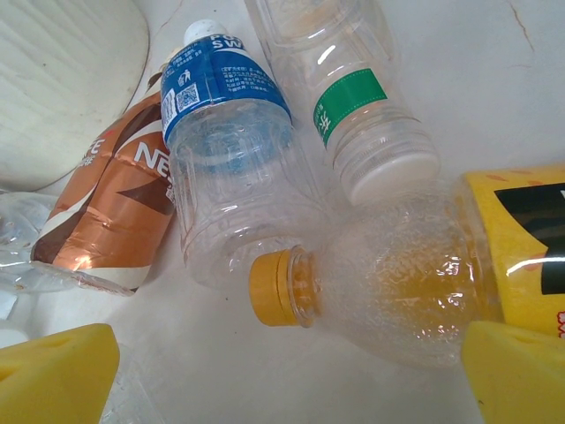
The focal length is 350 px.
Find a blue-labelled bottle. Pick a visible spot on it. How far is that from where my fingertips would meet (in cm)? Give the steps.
Where the fingertips would meet: at (288, 340), depth ≈ 9.4 cm
Blue-labelled bottle: at (248, 199), depth ≈ 15.3 cm
Forward = object depth − fingertip depth = 15.3 − 9.4 = 5.9 cm
Right of the fingertips ≈ -1.7 cm
Down from the fingertips ≈ -4.0 cm
Total distance = √(forward² + right² + down²) = √(5.9² + (-1.7)² + (-4.0)²) = 7.3 cm
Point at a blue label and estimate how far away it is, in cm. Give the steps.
Pixel: (213, 71)
Opposite edges: (162, 95), (264, 72)
Span in the image = √((264 − 162)² + (95 − 72)²) = 105 px
Physical span ≈ 5.3 cm
Distance = focal length × physical span ÷ span in the image = 350 × 5.3 ÷ 105 = 17.7 cm
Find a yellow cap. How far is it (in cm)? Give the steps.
Pixel: (269, 295)
Opposite edges: (267, 254), (275, 325)
Span in the image = √((275 − 267)² + (325 − 254)²) = 71 px
Physical span ≈ 2.7 cm
Distance = focal length × physical span ÷ span in the image = 350 × 2.7 ÷ 71 = 13.3 cm
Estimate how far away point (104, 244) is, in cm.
16.6
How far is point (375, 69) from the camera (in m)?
0.15
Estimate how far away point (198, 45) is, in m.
0.18
